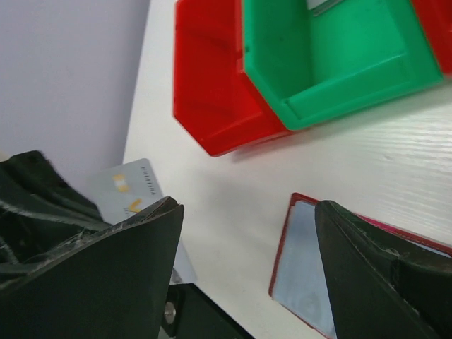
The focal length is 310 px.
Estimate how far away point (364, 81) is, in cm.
20.5
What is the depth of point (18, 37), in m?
0.554
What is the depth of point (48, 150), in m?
0.611
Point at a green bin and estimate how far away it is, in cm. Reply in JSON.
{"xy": [335, 60], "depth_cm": 26.9}
